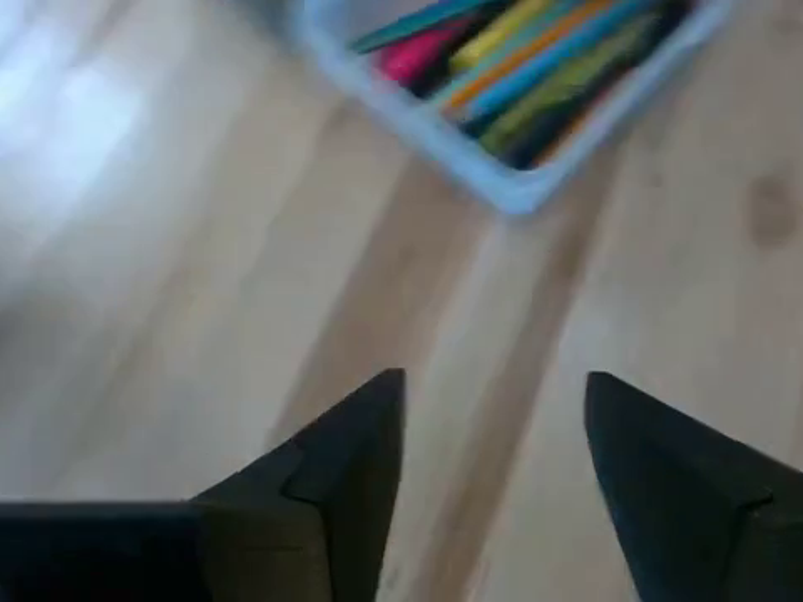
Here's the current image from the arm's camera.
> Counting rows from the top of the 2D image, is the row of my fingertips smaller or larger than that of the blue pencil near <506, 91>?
larger
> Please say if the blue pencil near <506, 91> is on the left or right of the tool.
right
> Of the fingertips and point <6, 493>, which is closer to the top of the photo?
the fingertips
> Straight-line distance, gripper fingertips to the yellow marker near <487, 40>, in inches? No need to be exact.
8 in
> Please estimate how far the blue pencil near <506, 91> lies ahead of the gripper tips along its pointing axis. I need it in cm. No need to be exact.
17 cm
